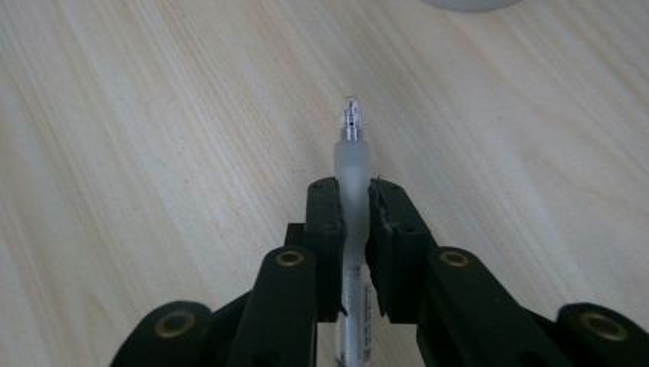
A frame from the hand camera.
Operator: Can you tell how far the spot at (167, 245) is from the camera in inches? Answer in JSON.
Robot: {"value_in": 5}
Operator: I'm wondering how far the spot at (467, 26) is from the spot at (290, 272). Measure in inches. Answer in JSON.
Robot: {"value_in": 5}
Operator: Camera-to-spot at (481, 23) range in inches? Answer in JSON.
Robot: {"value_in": 6}
